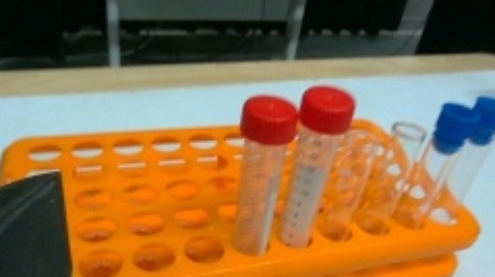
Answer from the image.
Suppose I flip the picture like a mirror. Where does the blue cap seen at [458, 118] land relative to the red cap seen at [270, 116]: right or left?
left
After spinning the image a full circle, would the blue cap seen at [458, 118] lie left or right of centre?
right
